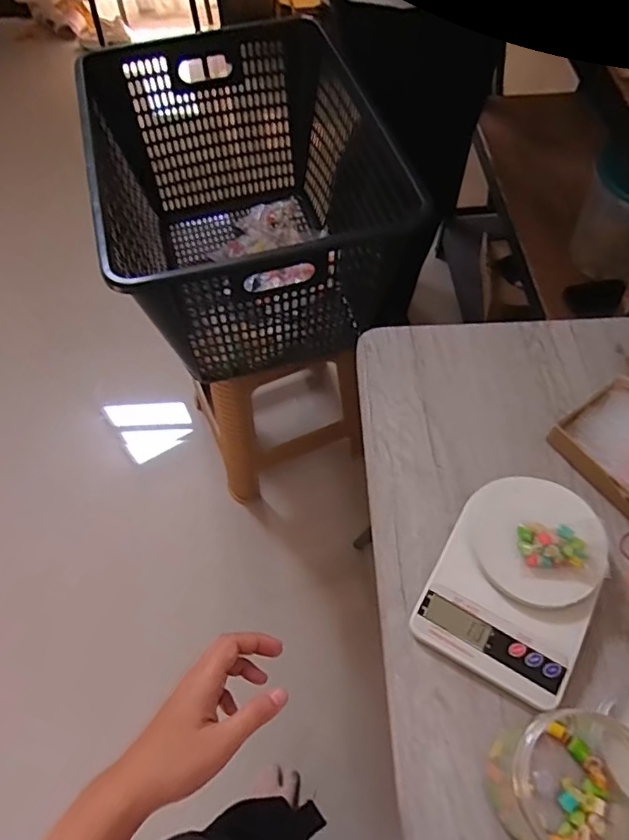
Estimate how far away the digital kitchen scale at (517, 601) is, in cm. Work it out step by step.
Endpoints: (568, 489), (477, 676)
True size ≈ 18.0 cm
Size in the image = √((568 − 477)² + (676 − 489)²) = 208 px
Focal length ≈ 560 px
Distance from the camera = focal length × true size / size in the image = 560 × 18.0 / 208 = 48.5 cm
